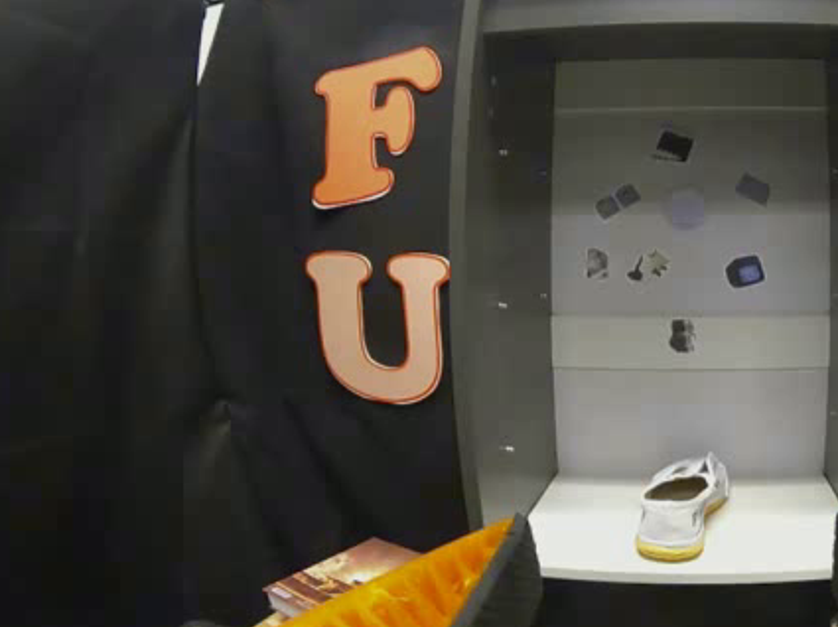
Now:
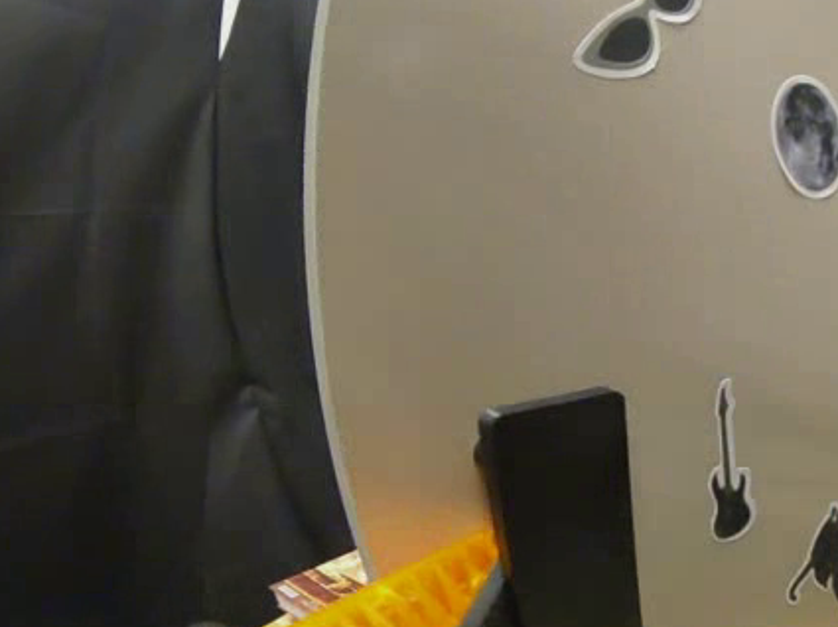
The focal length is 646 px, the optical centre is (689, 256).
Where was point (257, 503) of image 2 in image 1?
[231, 514]
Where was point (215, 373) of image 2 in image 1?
[192, 388]
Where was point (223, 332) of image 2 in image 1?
[199, 348]
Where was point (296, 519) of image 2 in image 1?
[267, 530]
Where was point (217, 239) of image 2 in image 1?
[194, 259]
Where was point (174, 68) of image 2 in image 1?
[156, 89]
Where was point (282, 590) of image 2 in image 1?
[275, 591]
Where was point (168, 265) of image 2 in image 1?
[148, 283]
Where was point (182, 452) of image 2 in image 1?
[161, 463]
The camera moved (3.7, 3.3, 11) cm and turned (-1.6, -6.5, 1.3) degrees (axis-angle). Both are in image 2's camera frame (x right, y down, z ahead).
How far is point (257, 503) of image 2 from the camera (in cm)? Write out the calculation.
In image 1: (231, 514)
Lens distortion: too large to triangulate
Estimated depth ≈ 90.4 cm
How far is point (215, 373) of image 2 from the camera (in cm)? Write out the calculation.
In image 1: (192, 388)
Lens distortion: too large to triangulate
Estimated depth ≈ 90.5 cm
